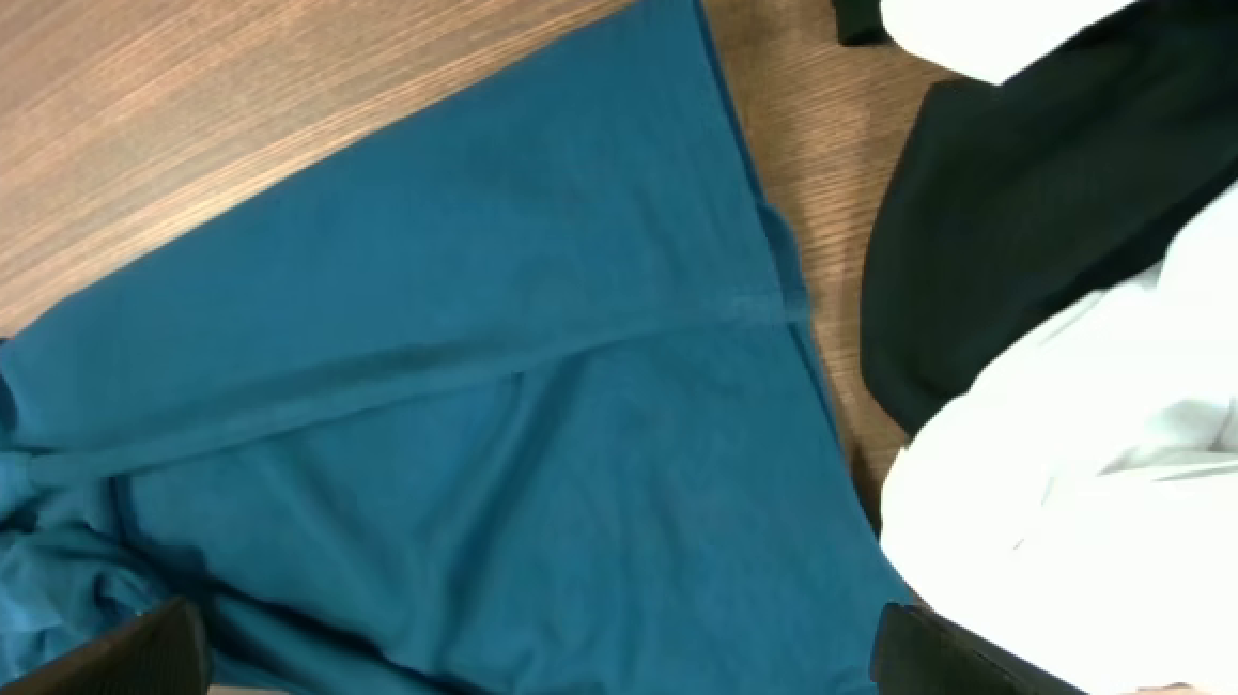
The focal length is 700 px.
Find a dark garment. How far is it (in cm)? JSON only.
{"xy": [1063, 165], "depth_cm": 21.8}
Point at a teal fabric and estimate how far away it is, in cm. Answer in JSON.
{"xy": [422, 422], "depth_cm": 36.0}
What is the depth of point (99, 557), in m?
0.431
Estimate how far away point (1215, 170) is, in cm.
20.1
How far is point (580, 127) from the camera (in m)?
0.294
